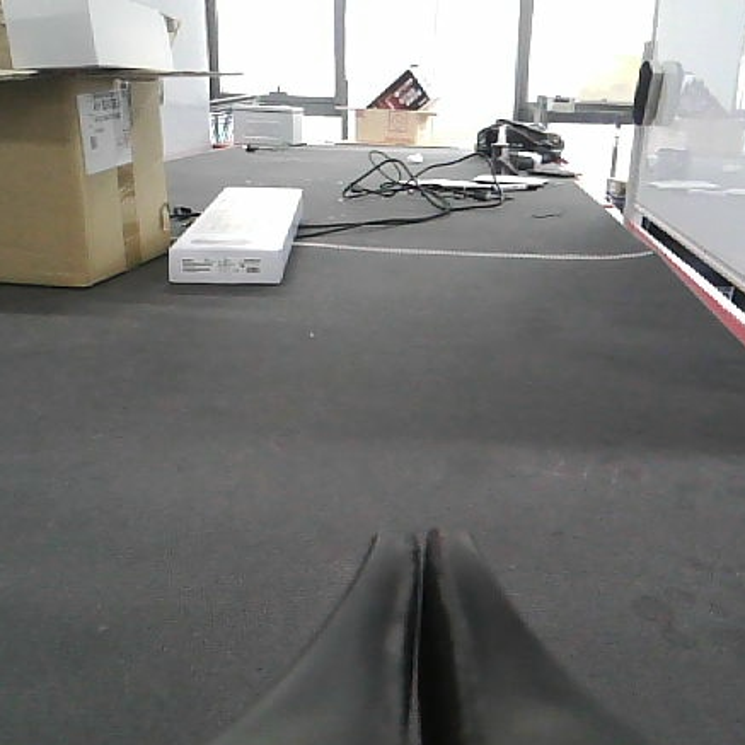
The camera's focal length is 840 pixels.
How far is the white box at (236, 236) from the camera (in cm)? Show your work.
True size ≈ 14.7 cm
Edges: (181, 236), (294, 236)
Apparent size = 294 − 181 = 113 px
Distance from the camera = focal length × true size ÷ apparent size = 840 × 14.7 ÷ 113 = 109.3 cm
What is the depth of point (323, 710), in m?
0.073
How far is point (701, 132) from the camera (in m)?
1.275
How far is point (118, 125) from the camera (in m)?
1.048
